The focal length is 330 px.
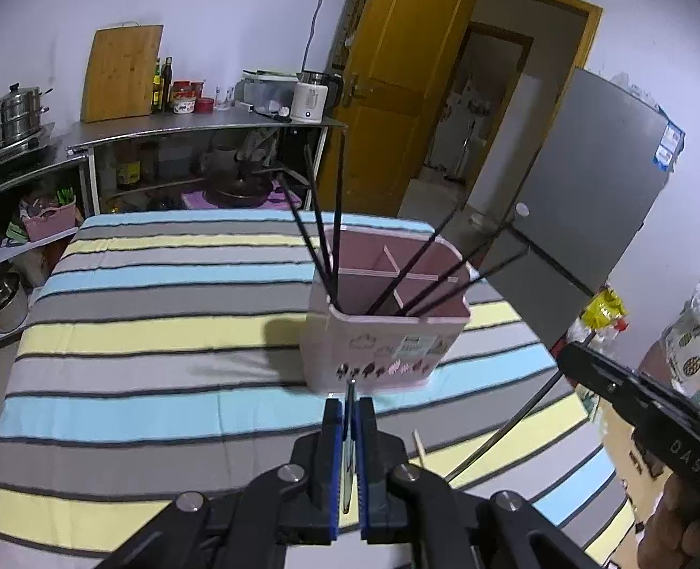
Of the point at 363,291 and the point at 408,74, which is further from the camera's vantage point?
the point at 408,74

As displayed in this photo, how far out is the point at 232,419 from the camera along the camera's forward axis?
27.0 centimetres

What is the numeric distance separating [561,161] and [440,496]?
51.81 inches

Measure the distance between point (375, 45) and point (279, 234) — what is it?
140.1 centimetres

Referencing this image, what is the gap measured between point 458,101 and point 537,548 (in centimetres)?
422.3

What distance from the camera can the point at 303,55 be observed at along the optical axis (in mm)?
1482

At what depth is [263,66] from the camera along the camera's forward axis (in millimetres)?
1390

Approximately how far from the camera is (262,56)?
134.5 centimetres

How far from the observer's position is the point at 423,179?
141.78 inches

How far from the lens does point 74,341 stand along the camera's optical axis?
0.269 metres

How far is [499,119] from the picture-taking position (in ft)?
8.640

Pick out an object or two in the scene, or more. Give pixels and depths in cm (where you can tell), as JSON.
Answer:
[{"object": "metal chopstick", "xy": [349, 436]}, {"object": "striped tablecloth", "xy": [148, 383], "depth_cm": 26.8}]

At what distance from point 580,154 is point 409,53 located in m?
1.094

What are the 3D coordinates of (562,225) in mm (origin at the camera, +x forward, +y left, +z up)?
(1061, -810, 250)

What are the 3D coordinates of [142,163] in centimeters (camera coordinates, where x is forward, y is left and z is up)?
(118.6, 91.7, 57.1)

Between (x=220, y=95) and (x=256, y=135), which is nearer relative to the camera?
(x=220, y=95)

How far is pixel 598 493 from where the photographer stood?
274 mm

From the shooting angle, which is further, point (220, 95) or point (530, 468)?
point (220, 95)
